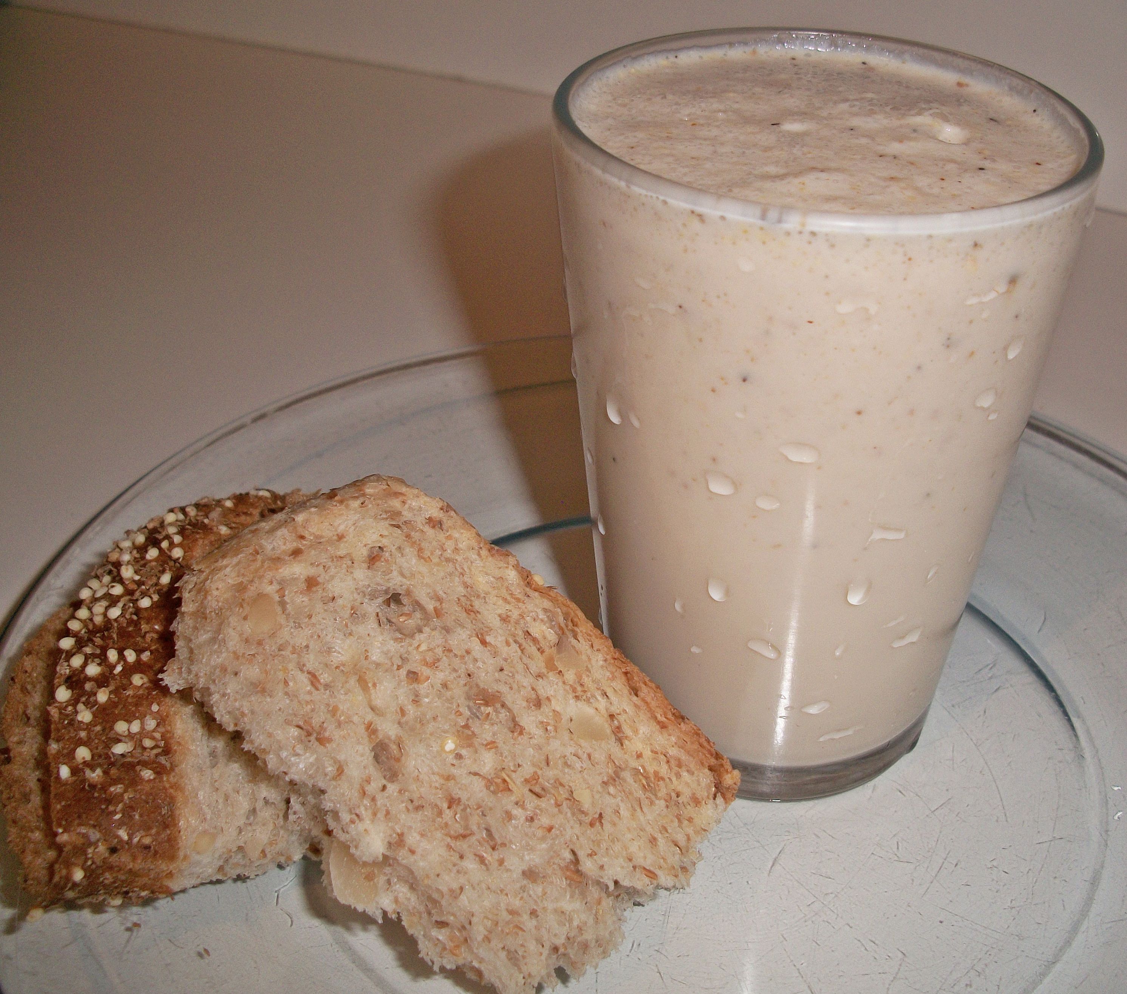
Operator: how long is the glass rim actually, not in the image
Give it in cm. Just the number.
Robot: 8.3
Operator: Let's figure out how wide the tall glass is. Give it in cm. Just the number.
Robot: 7.0
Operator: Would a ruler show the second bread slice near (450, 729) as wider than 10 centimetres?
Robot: no
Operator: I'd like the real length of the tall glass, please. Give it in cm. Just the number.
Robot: 12.2
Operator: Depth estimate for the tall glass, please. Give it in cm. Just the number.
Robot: 26.6
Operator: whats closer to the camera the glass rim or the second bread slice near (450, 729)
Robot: glass rim
